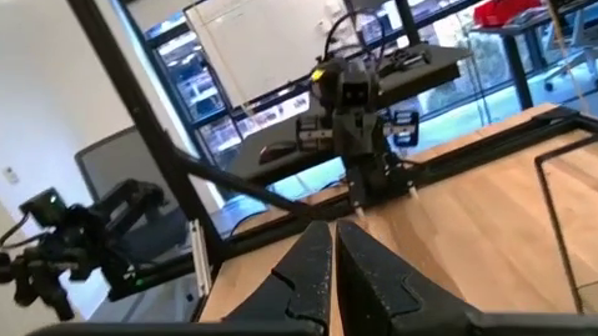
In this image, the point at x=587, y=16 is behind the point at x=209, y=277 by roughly 225.1 centimetres.
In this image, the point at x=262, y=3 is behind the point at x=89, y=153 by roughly 85.7 centimetres.
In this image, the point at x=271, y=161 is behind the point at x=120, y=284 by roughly 27.4 centimetres.
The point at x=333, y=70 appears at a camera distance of 63.8 centimetres.
